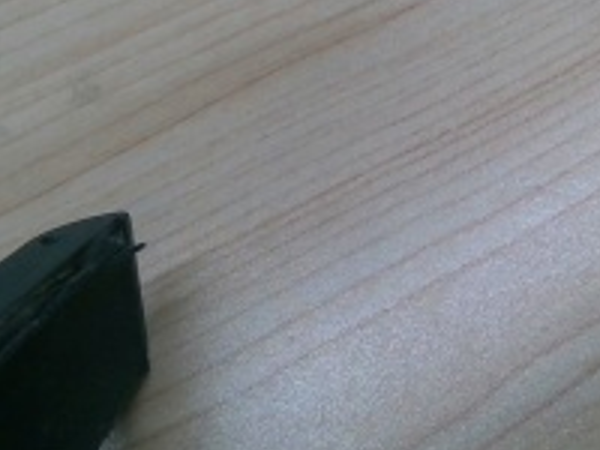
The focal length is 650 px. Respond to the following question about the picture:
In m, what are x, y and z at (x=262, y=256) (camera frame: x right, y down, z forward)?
(-0.006, 0.005, 0.106)

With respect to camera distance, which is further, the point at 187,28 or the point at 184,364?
the point at 187,28

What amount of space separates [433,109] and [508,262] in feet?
0.101

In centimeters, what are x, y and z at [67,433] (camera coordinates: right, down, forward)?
(-2.5, 2.3, 7.7)

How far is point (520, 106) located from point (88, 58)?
81mm

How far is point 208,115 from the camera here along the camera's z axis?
119mm

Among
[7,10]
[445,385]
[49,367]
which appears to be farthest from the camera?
[7,10]

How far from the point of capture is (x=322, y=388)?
0.317 ft

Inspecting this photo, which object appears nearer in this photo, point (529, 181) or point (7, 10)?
point (529, 181)

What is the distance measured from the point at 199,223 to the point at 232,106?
0.91 inches

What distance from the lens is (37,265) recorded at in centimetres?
7.7

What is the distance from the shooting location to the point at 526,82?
0.113m

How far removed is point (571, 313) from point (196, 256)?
0.060 m

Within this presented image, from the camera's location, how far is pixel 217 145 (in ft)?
0.381

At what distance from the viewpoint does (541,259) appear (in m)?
0.099

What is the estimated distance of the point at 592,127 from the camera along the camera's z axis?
10.7 centimetres

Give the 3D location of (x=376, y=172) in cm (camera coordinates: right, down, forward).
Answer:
(1.3, -0.9, 11.0)

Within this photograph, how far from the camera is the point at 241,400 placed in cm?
9.8

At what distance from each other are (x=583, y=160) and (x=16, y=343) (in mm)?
87

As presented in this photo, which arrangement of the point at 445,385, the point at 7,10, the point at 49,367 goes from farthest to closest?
the point at 7,10 → the point at 445,385 → the point at 49,367

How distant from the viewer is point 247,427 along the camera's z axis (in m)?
0.096
